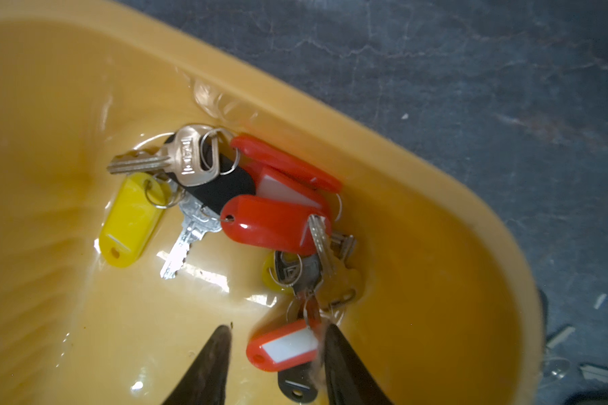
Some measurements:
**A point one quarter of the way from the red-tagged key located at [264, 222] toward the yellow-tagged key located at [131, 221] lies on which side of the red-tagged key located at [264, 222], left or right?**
left

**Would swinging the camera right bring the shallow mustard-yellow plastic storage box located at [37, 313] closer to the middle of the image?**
no

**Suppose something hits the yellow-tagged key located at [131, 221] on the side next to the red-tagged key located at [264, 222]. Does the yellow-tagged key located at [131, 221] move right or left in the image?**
left

